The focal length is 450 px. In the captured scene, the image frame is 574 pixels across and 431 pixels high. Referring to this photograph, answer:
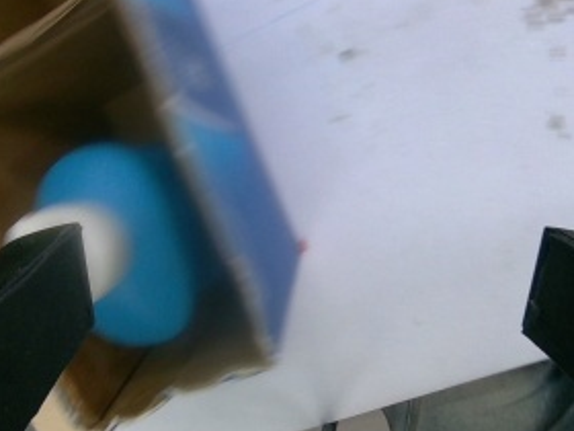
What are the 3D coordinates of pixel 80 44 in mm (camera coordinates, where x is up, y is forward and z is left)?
(72, 183, 87)

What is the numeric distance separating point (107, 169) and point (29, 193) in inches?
2.56

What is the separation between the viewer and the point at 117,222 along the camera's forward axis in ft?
0.535

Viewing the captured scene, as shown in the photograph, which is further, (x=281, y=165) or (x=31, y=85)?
(x=281, y=165)

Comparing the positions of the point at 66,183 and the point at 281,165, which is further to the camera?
the point at 281,165

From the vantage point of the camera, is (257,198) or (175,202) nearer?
(175,202)

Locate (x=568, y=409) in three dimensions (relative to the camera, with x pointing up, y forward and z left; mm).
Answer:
(-195, 456, -282)

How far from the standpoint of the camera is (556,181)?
12.10 inches

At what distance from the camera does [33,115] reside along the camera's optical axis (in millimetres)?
234

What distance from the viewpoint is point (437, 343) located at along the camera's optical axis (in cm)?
33.6

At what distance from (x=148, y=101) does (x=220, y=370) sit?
0.684 feet

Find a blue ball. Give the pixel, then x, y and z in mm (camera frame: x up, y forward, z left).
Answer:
[136, 245], at (-11, 167, 58)

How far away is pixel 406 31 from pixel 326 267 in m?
0.169

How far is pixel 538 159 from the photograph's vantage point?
0.305 m

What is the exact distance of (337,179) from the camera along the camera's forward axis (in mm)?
318

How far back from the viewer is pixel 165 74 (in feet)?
0.509

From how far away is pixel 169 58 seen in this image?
6.61 inches

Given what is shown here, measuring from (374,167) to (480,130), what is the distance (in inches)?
2.88
